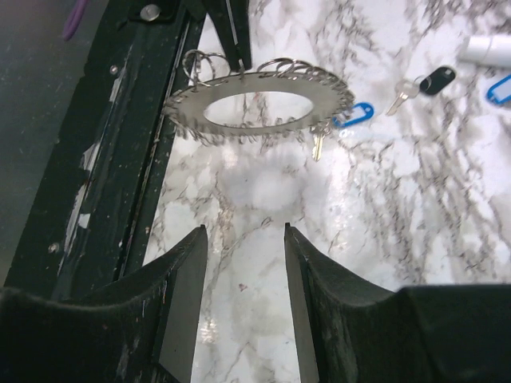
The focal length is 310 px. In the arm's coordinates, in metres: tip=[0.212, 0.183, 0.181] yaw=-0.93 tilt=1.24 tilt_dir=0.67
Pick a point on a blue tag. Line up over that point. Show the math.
Blue tag: pixel (499, 88)
Where the gripper would land: (267, 274)
Offset right in the picture ≈ 0.253 m
Offset up in the picture ≈ 0.183 m
Picture right, in the arm's axes = (cos(yaw), sin(yaw)) = (cos(-0.93), sin(-0.93)) = (0.598, -0.802)
Picture up, in the arm's axes = (-sin(yaw), cos(yaw)) = (0.802, 0.598)
Move = offset right × picture right + offset up × picture up = 0.253 × (0.598, -0.802) + 0.183 × (0.802, 0.598) = (0.298, -0.093) m
Goal = tip + move = (0.212, 0.183) + (0.298, -0.093) = (0.510, 0.090) m
Length of the move = √(0.298² + (-0.093)²) = 0.312 m
Lined up already (within 0.02 m)? 0.312 ≥ 0.02, so no
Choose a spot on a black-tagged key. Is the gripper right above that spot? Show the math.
Black-tagged key: pixel (435, 80)
Where the gripper would land: (267, 274)
Offset right in the picture ≈ 0.196 m
Offset up in the picture ≈ 0.207 m
Picture right, in the arm's axes = (cos(yaw), sin(yaw)) = (cos(-0.93), sin(-0.93)) = (0.598, -0.802)
Picture up, in the arm's axes = (-sin(yaw), cos(yaw)) = (0.802, 0.598)
Move = offset right × picture right + offset up × picture up = 0.196 × (0.598, -0.802) + 0.207 × (0.802, 0.598) = (0.283, -0.033) m
Goal = tip + move = (0.212, 0.183) + (0.283, -0.033) = (0.495, 0.150) m
Length of the move = √(0.283² + (-0.033)²) = 0.285 m
Lined up (within 0.02 m)? 0.285 ≥ 0.02, so no
